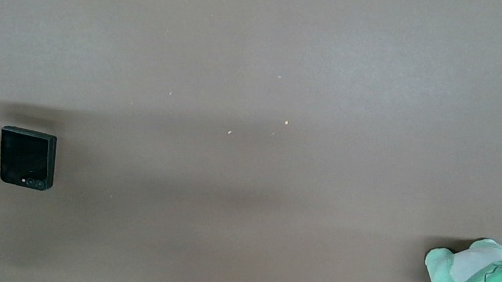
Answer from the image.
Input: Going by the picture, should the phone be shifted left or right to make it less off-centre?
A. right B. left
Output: A
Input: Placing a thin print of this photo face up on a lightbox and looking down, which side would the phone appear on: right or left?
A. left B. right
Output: A
